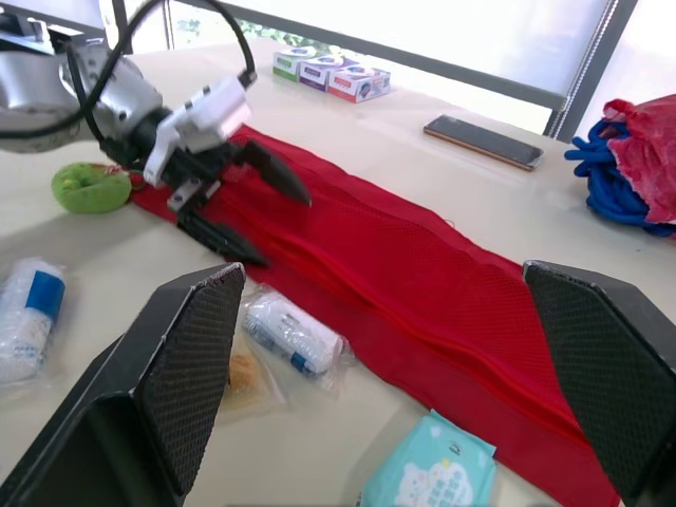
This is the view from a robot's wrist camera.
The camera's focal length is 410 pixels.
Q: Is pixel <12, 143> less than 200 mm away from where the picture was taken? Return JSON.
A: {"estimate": false}
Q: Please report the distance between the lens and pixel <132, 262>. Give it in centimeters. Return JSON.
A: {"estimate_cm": 30.6}
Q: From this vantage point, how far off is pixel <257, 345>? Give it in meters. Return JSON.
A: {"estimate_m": 0.260}
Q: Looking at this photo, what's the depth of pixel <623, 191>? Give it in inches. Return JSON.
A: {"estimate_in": 15.9}
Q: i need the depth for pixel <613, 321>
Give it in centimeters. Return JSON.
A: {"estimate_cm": 6.8}
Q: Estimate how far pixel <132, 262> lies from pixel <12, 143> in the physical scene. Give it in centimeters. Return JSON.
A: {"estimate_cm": 10.8}
